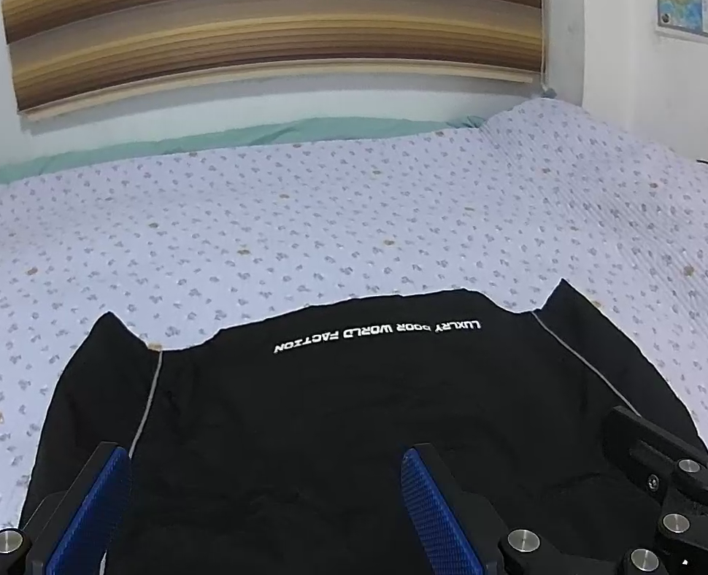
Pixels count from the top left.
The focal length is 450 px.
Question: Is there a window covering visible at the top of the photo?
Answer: Yes, there is.

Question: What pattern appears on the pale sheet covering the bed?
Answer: Small scattered printed motifs

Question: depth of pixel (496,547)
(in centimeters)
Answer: 7.5

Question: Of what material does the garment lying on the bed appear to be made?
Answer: Woven fabric

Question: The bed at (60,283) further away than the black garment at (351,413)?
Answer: Yes

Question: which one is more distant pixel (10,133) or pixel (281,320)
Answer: pixel (10,133)

